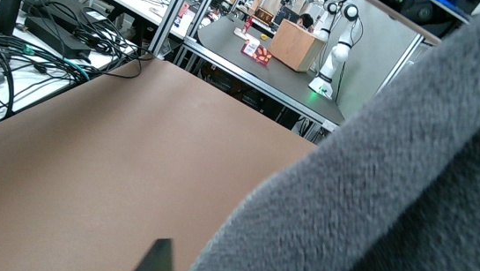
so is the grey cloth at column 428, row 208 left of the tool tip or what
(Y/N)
N

